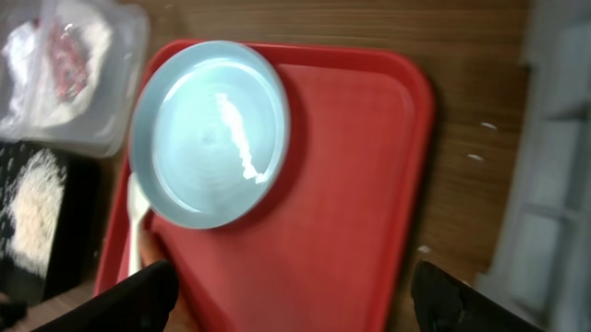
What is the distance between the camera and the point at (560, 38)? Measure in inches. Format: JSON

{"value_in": 6.6}

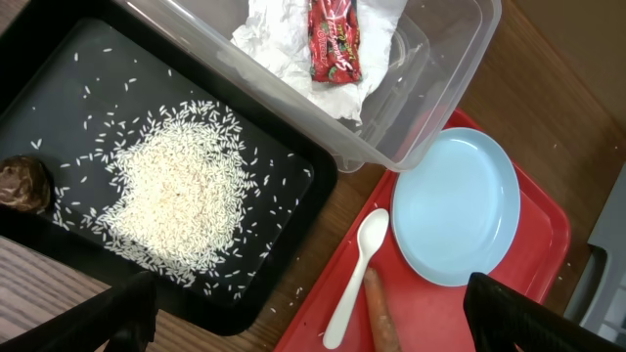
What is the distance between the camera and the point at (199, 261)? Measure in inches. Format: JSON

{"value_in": 11.7}

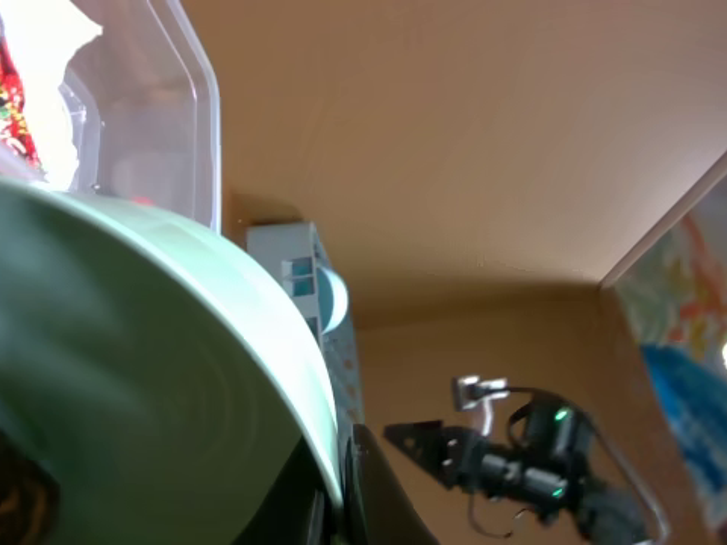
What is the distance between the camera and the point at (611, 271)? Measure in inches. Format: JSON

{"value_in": 43.4}

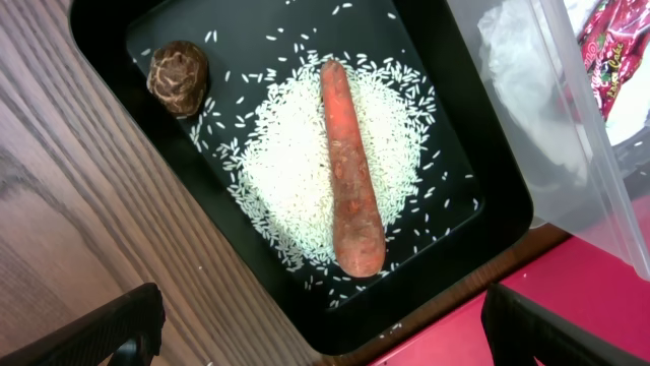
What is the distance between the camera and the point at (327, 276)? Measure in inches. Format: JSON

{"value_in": 10.2}

